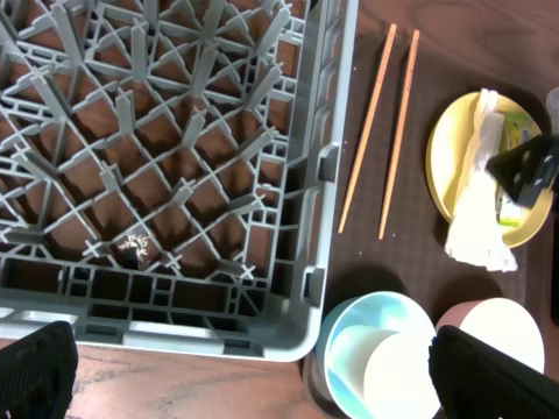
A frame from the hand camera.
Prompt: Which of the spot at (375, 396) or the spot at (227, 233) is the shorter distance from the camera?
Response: The spot at (375, 396)

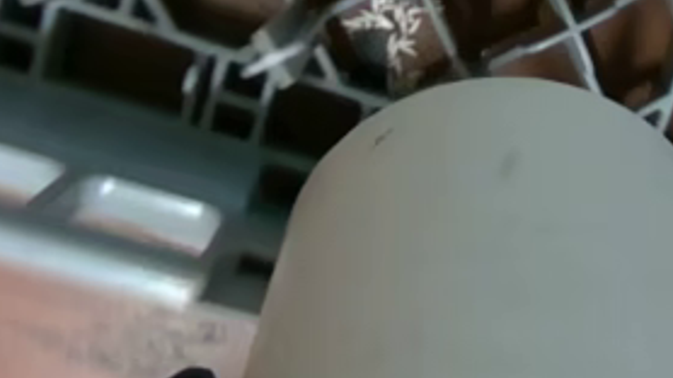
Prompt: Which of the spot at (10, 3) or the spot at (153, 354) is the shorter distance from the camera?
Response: The spot at (10, 3)

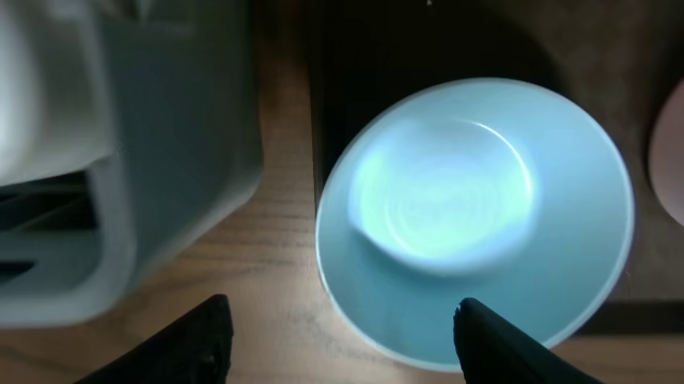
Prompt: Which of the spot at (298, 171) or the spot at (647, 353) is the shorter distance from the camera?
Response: The spot at (298, 171)

